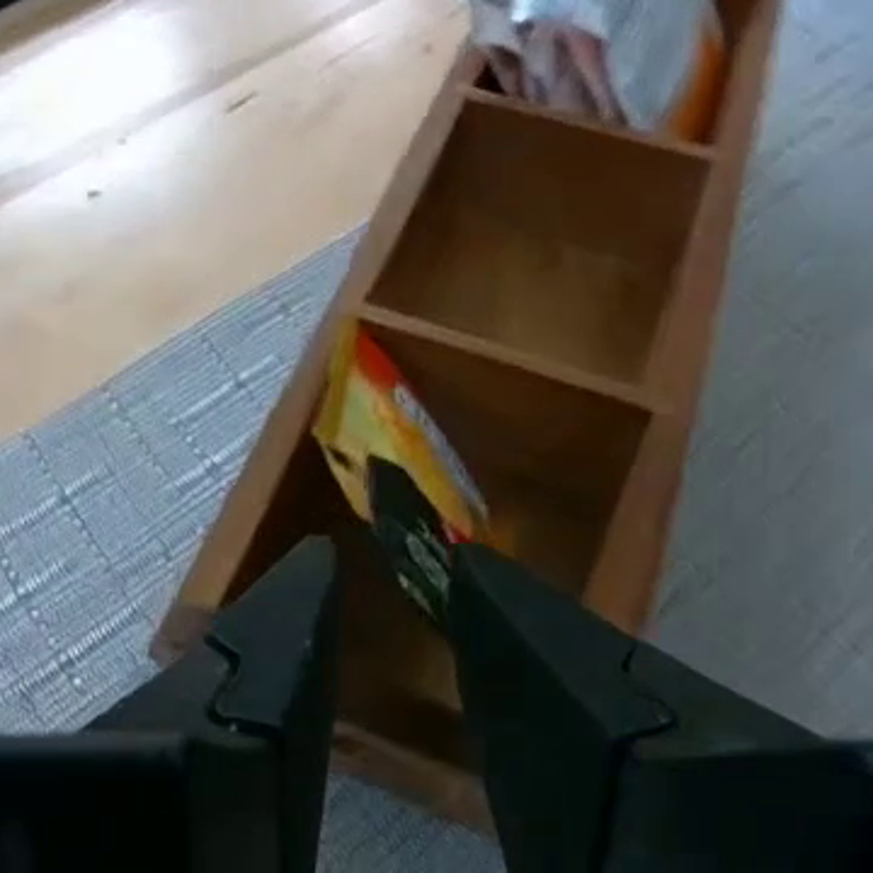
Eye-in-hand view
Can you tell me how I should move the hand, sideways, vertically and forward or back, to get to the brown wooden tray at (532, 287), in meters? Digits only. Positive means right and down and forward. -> 0.045, -0.021, 0.126
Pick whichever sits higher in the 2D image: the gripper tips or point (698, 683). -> the gripper tips
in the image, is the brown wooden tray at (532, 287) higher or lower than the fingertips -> higher
